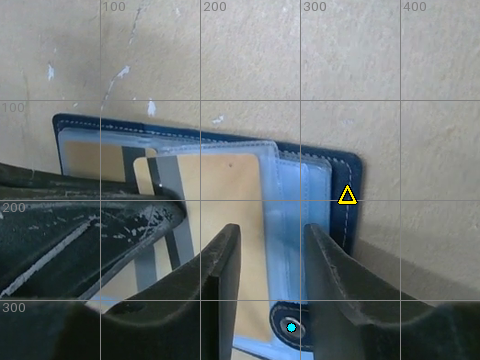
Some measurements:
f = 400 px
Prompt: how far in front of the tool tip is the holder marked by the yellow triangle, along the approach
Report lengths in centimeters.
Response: 0.8 cm

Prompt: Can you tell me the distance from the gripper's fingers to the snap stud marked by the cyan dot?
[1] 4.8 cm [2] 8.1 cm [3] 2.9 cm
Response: 1

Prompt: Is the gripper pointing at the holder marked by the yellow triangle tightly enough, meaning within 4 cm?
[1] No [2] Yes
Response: 2

